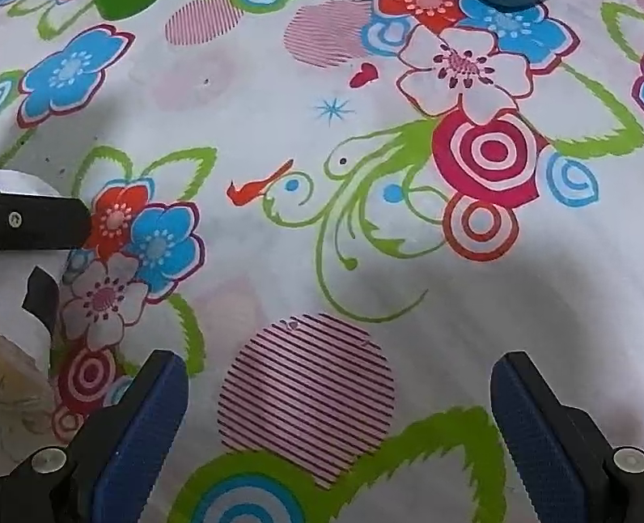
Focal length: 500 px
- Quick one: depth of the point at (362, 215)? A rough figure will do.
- about 19 cm
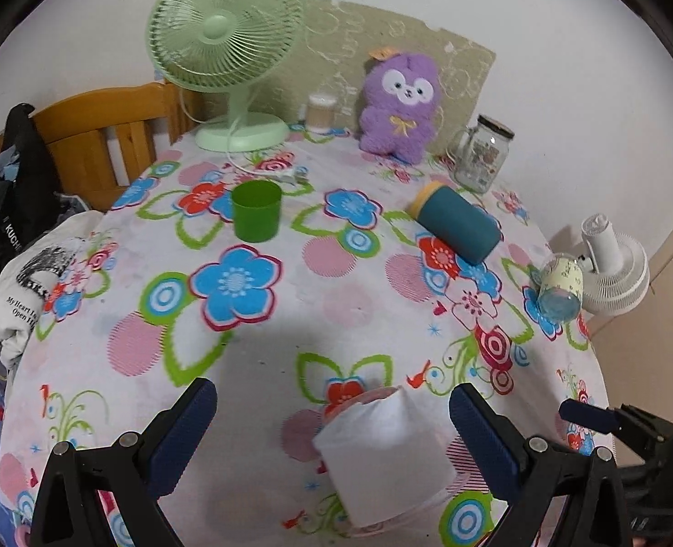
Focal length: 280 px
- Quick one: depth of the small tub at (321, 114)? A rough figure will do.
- about 46 cm
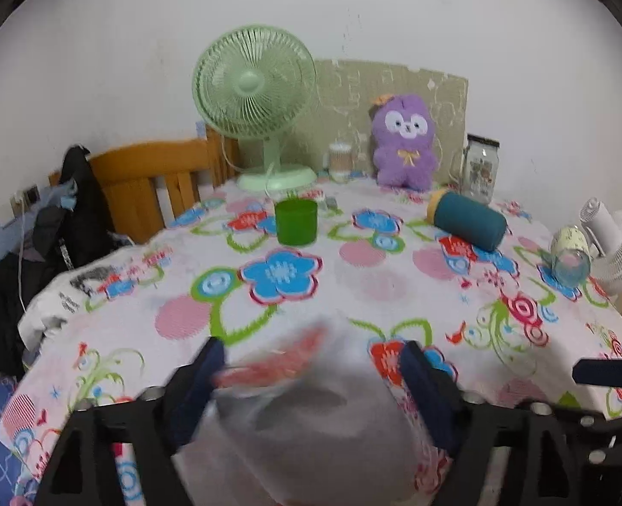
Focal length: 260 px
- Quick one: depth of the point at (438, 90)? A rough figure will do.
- about 48 cm
